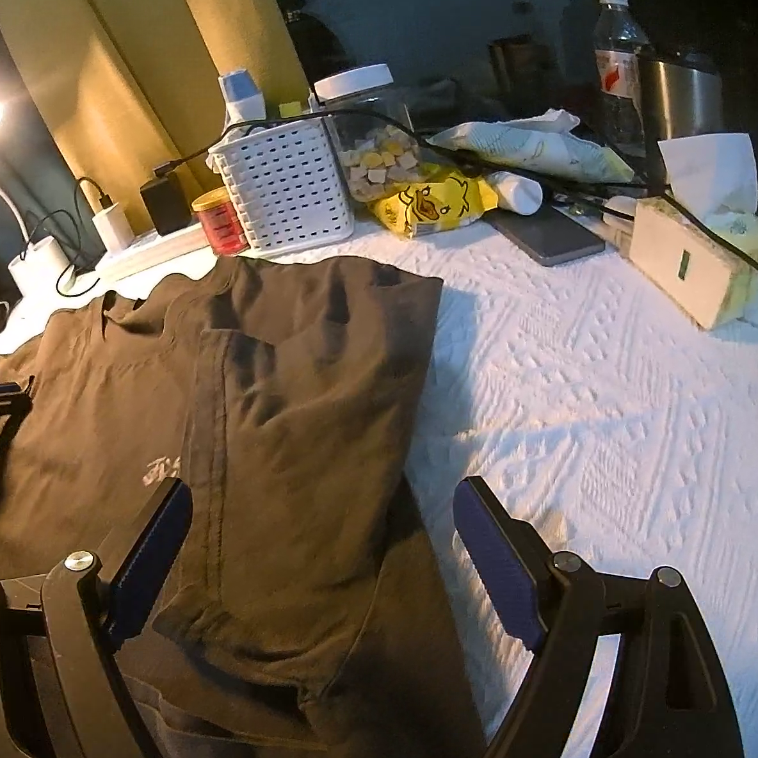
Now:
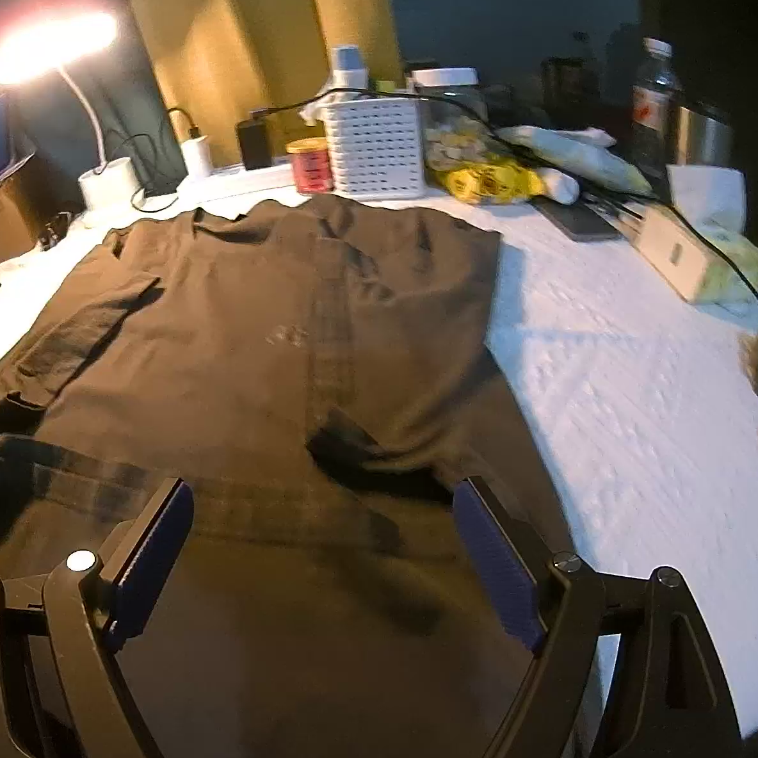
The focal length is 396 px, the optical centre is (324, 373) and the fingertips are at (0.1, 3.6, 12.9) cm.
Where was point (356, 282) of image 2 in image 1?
[235, 395]
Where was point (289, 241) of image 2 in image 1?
[180, 333]
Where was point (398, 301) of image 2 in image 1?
[286, 420]
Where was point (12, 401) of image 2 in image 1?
out of view
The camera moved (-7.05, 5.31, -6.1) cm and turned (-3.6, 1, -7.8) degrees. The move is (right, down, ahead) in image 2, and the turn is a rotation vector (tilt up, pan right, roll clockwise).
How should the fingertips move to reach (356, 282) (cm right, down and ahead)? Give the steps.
Match in image 1: (235, 395)
Lens distortion: small
With the camera's turn undone = (235, 395) rotated by (3.6, -1, 7.8) degrees = (227, 357)
Shift in x = 227 − 356 = -129 px
Pixels from centre = 227 − 324 = -97 px
Depth = (focal length × move right − pixels from centre × move ahead) / shift = (396 × (-7.05) − (-97) × (-6.1)) / (-129) = (-2791.8 − 591.7) / (-129) = -3383.5 / (-129) = 26.2 cm
Right of the camera ≈ 2.2 cm
Down from the camera ≈ -6.2 cm
Offset = (right, down, depth) − fingertips = (2.2, -6.2, 26.2) − (0.1, 3.6, 12.9) = (2.1, -9.8, 13.3) cm
Between the fingers? no
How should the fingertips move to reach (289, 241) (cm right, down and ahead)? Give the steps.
Match in image 1: (180, 333)
Lens distortion: small
With the camera's turn undone = (180, 333) rotated by (3.6, -1, 7.8) degrees = (179, 287)
Shift in x = 179 − 289 = -110 px
Pixels from centre = 179 − 324 = -145 px
Depth = (focal length × move right − pixels from centre × move ahead) / shift = (396 × (-7.05) − (-145) × (-6.1)) / (-110) = (-2791.8 − 884.5) / (-110) = -3676.3 / (-110) = 33.4 cm
Right of the camera ≈ -3.1 cm
Down from the camera ≈ -11.6 cm
Offset = (right, down, depth) − fingertips = (-3.1, -11.6, 33.4) − (0.1, 3.6, 12.9) = (-3.2, -15.2, 20.5) cm
Between the fingers? no
